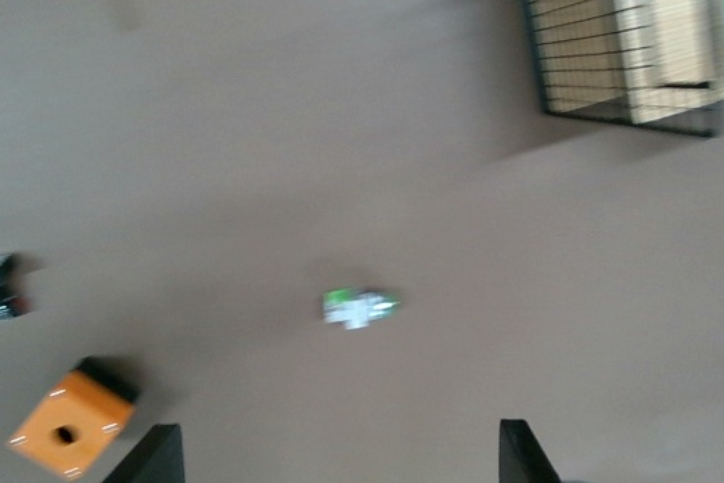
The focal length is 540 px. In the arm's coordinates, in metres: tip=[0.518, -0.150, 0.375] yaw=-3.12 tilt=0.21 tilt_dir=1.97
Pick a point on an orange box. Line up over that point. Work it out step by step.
Orange box: at (86, 411)
Spot straight below the gripper: (336, 186)
Gap right in the image ~ -0.244 m
Gap up in the image ~ -0.195 m
Image right, in the arm's axes = (cos(yaw), sin(yaw)) = (cos(-3.12), sin(-3.12)) = (-1.000, -0.022)
Image up, in the arm's axes = (-sin(yaw), cos(yaw)) = (0.022, -1.000)
Move = gap right * image right + gap up * image up = -0.244 * (-1.000, -0.022) + (-0.195) * (0.022, -1.000) = (0.240, 0.200) m
Goal = tip + move = (0.518, -0.150) + (0.240, 0.200) = (0.758, 0.050) m
Length of the move = sqrt(0.240**2 + 0.200**2) = 0.312 m
Already lined up (within 0.02 m)? 0.312 >= 0.02, so no
